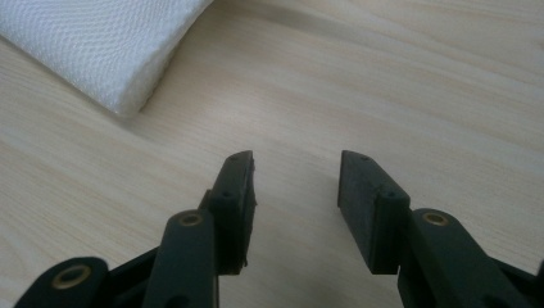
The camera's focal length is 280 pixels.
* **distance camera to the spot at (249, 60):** 14.4 cm
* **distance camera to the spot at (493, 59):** 13.3 cm
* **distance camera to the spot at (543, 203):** 11.3 cm
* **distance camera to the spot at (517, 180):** 11.6 cm
